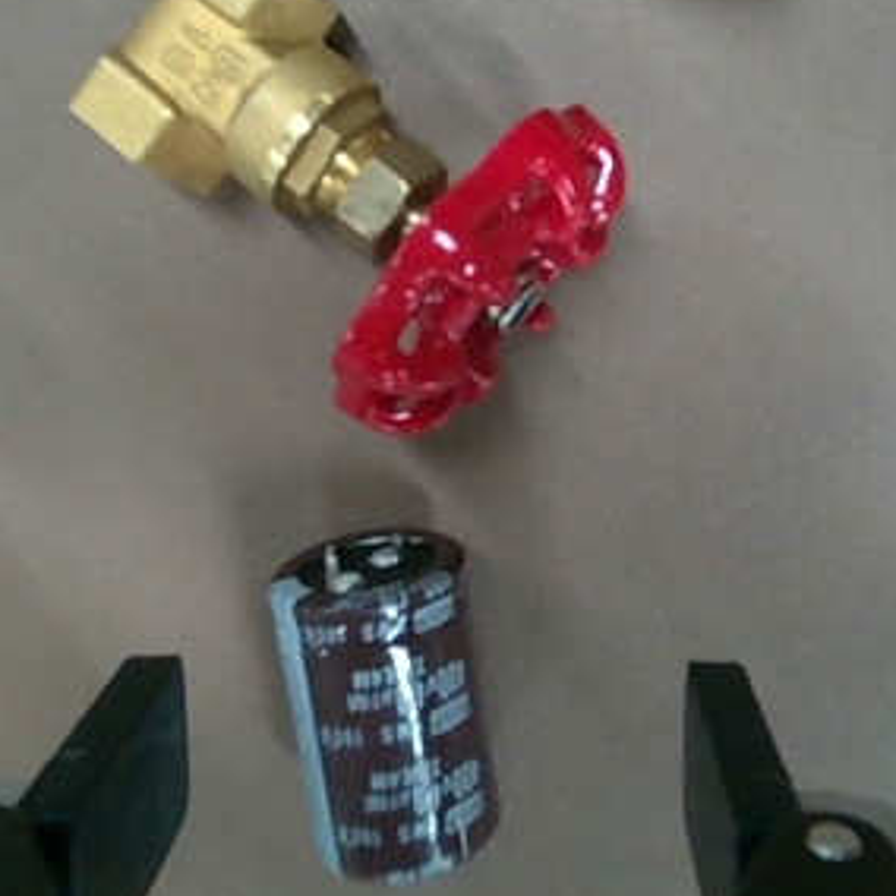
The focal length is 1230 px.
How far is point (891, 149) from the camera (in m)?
0.190
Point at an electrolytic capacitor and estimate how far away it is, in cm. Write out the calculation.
Location: (383, 701)
Edges: (359, 533), (410, 882)
Size in pixels = √((410 - 359)² + (882 - 533)²) = 353 px
Physical size ≈ 5.3 cm
Distance = focal length · physical size / size in pixels = 1230 · 5.3 / 353 = 18.5 cm
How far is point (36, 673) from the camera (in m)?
0.210
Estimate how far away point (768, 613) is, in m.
0.204
